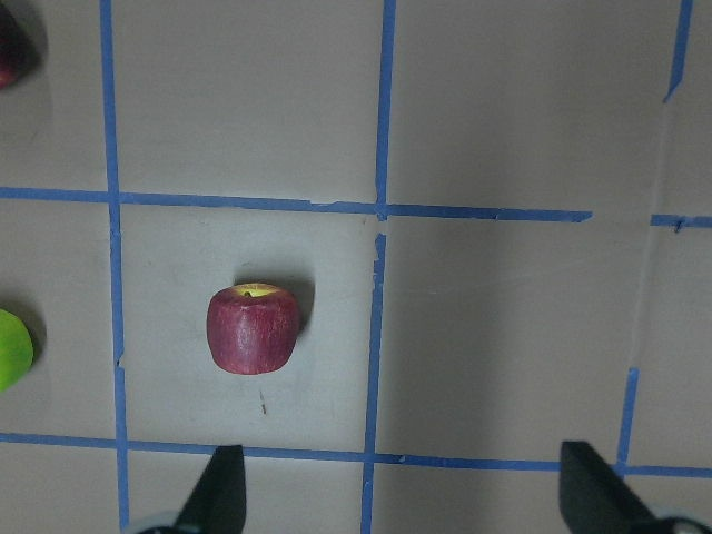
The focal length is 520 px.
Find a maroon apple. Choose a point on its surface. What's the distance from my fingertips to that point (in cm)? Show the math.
Where the fingertips would meet: at (399, 454), depth ≈ 16.0 cm
Maroon apple: at (253, 317), depth ≈ 40.4 cm
Forward = object depth − fingertip depth = 40.4 − 16.0 = 24.4 cm
Right of the fingertips ≈ -9.5 cm
Down from the fingertips ≈ -1.9 cm
Total distance = √(forward² + right² + down²) = √(24.4² + (-9.5)² + (-1.9)²) = 26.3 cm
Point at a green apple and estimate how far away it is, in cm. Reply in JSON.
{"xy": [16, 344], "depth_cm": 45.5}
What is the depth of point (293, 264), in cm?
46.8
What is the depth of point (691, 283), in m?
0.461
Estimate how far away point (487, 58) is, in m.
0.433
